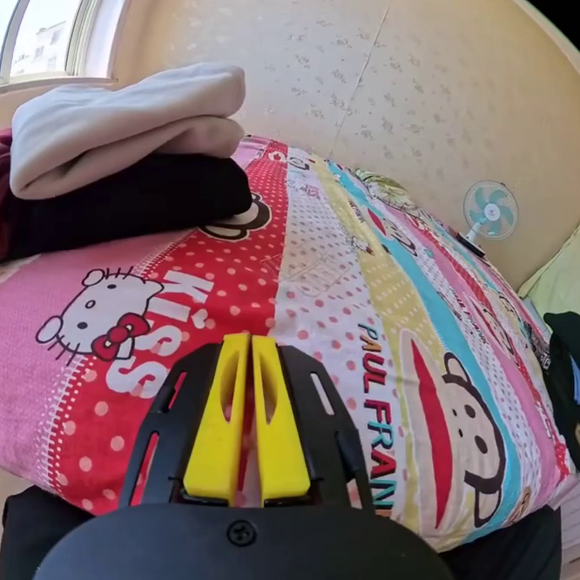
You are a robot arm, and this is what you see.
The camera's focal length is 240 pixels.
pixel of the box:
not in frame
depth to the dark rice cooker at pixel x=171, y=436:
no dark rice cooker in view
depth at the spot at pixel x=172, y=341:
15.1 centimetres
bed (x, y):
x=320, y=264
